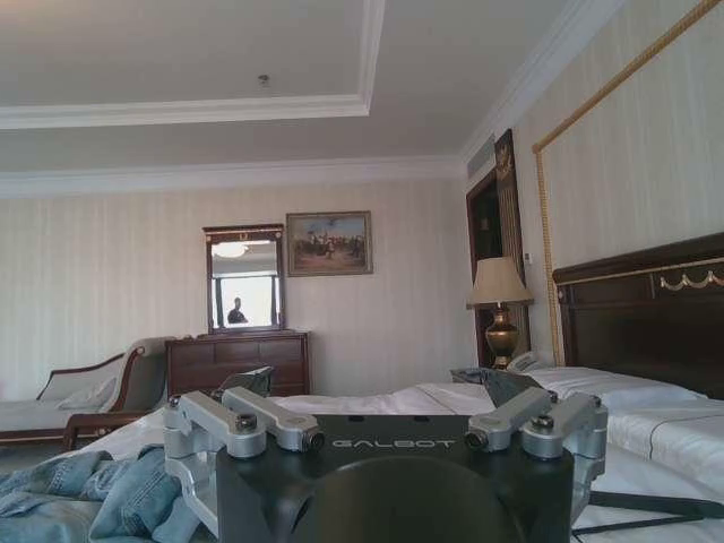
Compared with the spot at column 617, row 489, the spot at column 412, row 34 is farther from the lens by 5.3 feet.
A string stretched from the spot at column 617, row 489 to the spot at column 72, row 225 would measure 14.9 feet.
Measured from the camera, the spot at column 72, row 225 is 13.2 feet away.
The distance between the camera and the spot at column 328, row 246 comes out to 13.5 feet.
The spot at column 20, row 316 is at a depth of 12.9 feet.
